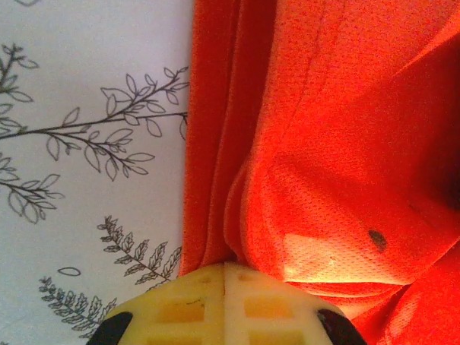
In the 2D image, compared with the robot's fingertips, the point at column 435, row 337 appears lower.
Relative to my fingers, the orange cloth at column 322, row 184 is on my right.
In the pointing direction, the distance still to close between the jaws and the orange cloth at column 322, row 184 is 0.010 m.
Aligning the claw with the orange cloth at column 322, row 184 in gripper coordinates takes 0.029 m right and 0.029 m up.
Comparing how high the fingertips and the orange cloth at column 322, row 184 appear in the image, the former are lower.
